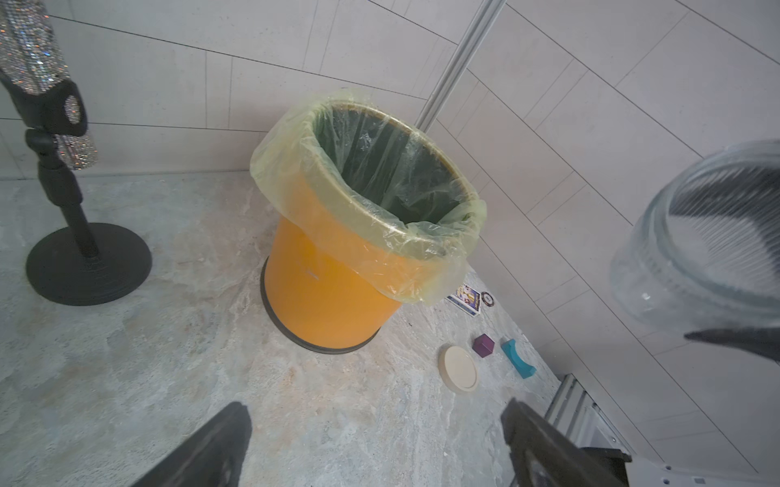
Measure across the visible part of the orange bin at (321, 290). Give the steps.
Real size ~ 23.2 cm
Edges: (288, 113), (402, 302)
Apparent size = sqrt((402 - 288)**2 + (302 - 113)**2) = 221 px
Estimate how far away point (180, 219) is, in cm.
43.7
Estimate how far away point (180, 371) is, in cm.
32.9
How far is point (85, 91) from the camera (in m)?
0.358
